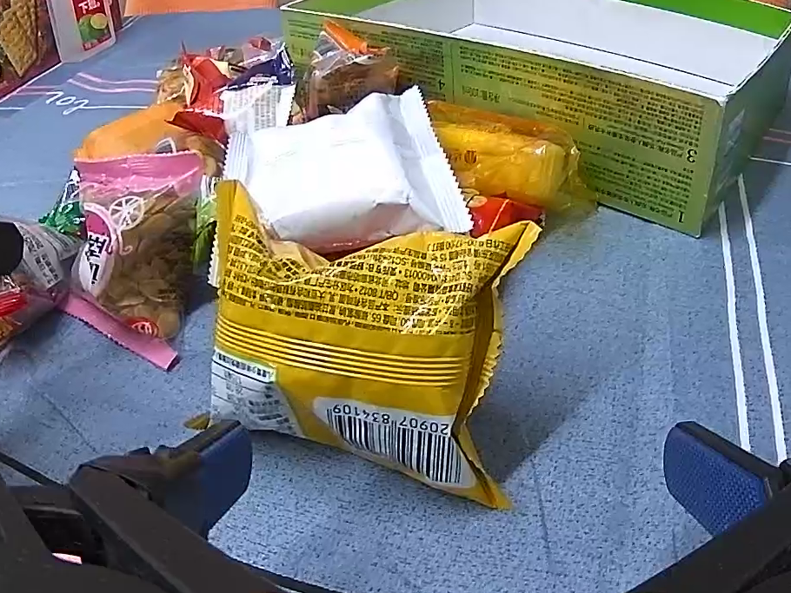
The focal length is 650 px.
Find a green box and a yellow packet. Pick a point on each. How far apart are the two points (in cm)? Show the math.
Green box: at (633, 119), depth ≈ 26.6 cm
Yellow packet: at (363, 327), depth ≈ 15.8 cm
Gap in the image plane ≈ 12.4 cm
Depth gap = 26.6 − 15.8 = 10.8 cm
Total distance = √(gap in the image plane² + depth gap²) = √(12.4² + 10.8²) = 16.4 cm
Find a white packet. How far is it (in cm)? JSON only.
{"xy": [346, 175], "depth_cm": 22.4}
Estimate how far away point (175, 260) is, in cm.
23.6
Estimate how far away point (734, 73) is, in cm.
40.9
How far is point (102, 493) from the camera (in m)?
0.074
